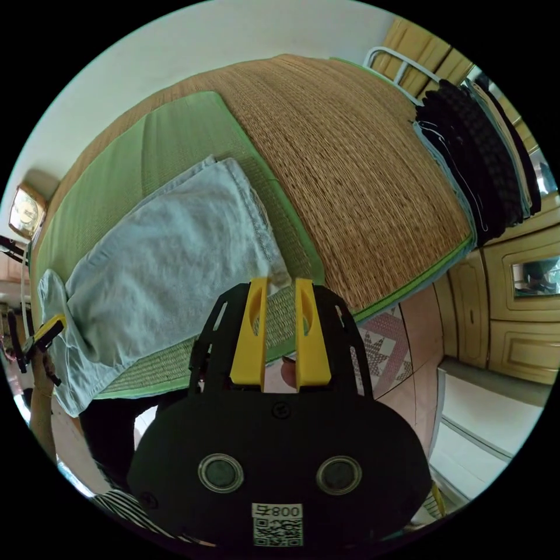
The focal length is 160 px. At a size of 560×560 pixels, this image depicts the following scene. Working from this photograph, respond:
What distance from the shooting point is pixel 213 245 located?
0.201 meters

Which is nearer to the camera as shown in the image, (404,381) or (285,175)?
(285,175)

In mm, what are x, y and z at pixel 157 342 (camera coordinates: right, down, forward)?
(-187, 86, 193)

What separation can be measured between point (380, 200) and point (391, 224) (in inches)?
1.83

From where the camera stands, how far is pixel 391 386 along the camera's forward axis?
0.842 metres

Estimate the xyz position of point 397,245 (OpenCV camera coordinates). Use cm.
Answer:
(19.3, -6.6, 22.8)

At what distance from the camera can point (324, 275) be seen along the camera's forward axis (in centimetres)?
22.0

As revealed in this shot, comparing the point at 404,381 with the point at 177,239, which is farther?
the point at 404,381

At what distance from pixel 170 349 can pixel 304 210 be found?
293 millimetres

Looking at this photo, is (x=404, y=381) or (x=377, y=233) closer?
(x=377, y=233)

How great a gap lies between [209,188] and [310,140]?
0.701ft

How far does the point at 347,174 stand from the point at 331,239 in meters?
0.136

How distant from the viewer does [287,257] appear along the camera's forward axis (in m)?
0.220

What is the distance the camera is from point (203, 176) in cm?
21.4

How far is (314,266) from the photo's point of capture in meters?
0.220

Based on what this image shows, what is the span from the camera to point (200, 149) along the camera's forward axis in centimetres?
23.0

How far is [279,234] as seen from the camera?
0.223 meters

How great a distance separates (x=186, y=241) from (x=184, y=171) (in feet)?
0.534

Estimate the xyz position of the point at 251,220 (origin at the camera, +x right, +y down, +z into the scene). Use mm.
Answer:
(-40, -85, 203)

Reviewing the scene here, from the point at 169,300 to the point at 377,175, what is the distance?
1.359ft

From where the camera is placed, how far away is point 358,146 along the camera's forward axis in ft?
0.799
